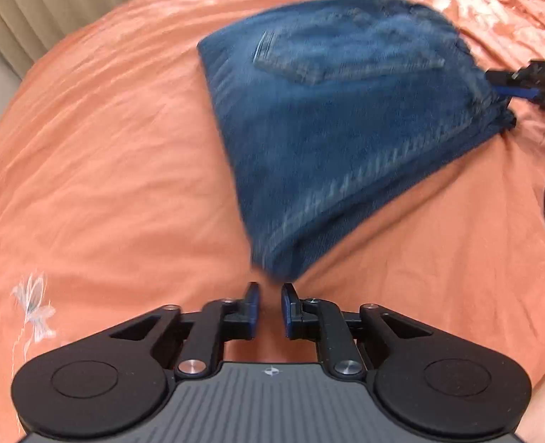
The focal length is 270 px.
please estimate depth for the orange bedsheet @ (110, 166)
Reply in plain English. The range from the camera to the orange bedsheet @ (110, 166) is 20.7 cm.
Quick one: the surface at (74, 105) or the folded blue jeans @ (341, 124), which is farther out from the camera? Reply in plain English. Out of the folded blue jeans @ (341, 124) and the surface at (74, 105), the one further from the camera is the surface at (74, 105).
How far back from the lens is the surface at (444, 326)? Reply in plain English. From where the picture was taken, the surface at (444, 326) is about 12.1 cm away.
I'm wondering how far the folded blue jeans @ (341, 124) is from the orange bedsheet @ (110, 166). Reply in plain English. From the orange bedsheet @ (110, 166) to the folded blue jeans @ (341, 124) it is 19.7 cm.
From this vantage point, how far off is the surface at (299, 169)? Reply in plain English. The surface at (299, 169) has a depth from the camera of 14.9 cm.
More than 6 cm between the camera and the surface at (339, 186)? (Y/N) Y
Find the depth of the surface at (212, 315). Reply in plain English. Along the camera's viewing axis, the surface at (212, 315) is 8.9 cm out.
